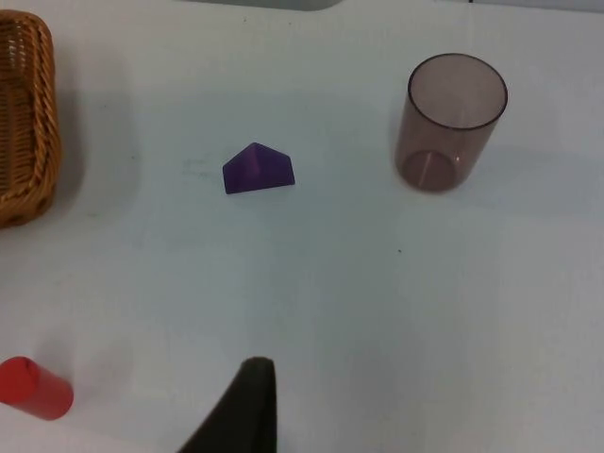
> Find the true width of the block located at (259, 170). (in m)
To fit around the block located at (259, 170), the fingers should spread 0.039 metres.
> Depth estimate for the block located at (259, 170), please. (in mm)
The z-distance from the camera to the block located at (259, 170) is 460 millimetres.
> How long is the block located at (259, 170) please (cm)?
A ruler laid along the block located at (259, 170) would read about 5.9 centimetres.
